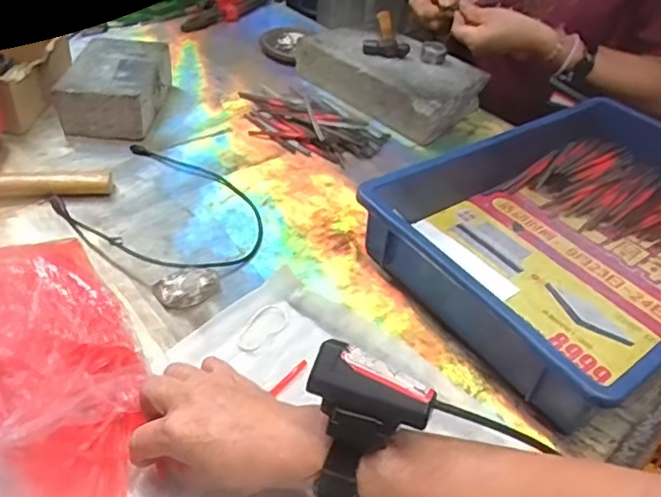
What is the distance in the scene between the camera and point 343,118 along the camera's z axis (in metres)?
0.80

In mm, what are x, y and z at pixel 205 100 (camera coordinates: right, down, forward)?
(-172, -203, 823)

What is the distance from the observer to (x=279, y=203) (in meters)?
0.66

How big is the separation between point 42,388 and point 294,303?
222 mm

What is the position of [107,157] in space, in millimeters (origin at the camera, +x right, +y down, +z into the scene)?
(-253, -104, 681)

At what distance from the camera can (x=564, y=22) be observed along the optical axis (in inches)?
35.76

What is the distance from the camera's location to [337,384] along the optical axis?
1.088ft

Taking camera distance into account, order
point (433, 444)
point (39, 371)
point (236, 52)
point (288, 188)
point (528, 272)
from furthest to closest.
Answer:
1. point (236, 52)
2. point (288, 188)
3. point (528, 272)
4. point (39, 371)
5. point (433, 444)

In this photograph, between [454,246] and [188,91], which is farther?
[188,91]

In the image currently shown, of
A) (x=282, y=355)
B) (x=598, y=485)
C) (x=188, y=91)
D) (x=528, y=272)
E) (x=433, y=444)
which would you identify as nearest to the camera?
(x=598, y=485)

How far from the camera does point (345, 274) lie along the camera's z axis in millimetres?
581

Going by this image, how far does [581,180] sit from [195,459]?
0.56 metres

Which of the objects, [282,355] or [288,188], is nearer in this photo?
[282,355]

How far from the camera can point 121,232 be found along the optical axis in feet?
1.96

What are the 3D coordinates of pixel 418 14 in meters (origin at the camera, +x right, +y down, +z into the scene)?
(0.130, -0.346, 0.886)

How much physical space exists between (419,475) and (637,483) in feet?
0.34

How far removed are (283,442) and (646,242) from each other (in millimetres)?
510

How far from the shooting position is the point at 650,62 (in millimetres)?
868

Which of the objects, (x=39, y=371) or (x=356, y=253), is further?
(x=356, y=253)

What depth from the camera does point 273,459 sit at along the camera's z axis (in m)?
0.35

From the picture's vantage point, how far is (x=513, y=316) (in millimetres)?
465

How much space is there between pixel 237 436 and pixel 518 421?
24.5cm

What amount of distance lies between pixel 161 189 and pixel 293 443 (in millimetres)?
392
